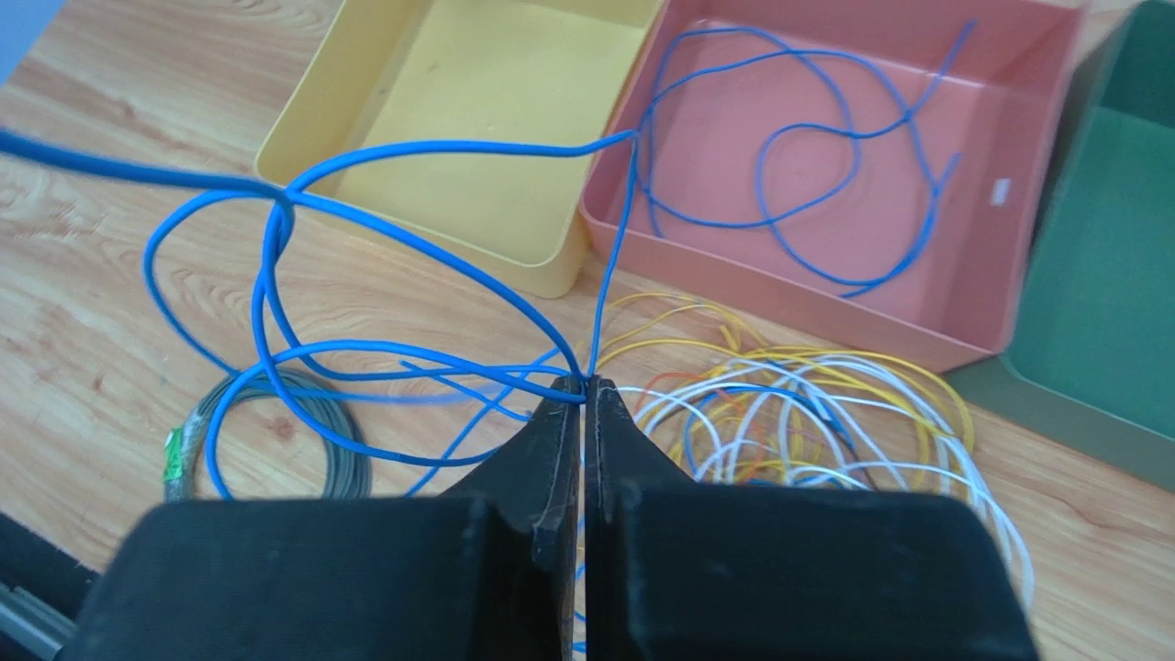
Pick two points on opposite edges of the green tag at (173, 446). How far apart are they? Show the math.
True size ≈ 2.8 cm
Edges: (173, 429), (173, 479)
Size in the image = 479 − 429 = 50 px
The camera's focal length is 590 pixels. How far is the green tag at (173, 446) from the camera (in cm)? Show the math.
Distance from the camera = focal length × true size ÷ size in the image = 590 × 2.8 ÷ 50 = 33.0 cm
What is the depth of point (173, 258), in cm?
38.2
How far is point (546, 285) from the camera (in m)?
0.320
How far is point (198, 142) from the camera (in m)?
0.405
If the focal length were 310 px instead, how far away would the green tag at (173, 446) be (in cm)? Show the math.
Distance from the camera = focal length × true size ÷ size in the image = 310 × 2.8 ÷ 50 = 17.4 cm
